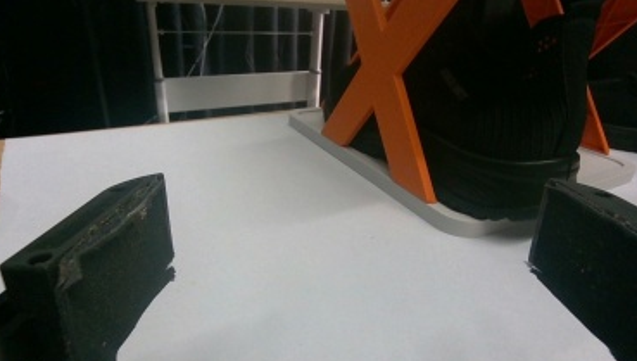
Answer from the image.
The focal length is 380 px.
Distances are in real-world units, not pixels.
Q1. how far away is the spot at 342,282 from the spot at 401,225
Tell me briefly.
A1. Somewhere around 7.2 cm.

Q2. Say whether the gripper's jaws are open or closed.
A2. The gripper's jaws are open, with a wide gap between them.

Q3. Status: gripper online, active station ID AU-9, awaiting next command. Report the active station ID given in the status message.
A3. The active station ID is AU-9.

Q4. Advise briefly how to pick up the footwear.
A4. Grip it gently and lift clear of the frame.

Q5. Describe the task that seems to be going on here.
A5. The robot seems to be handling black shoes on a rack.

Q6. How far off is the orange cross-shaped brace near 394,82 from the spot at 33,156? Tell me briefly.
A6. Approximately 29.7 cm.

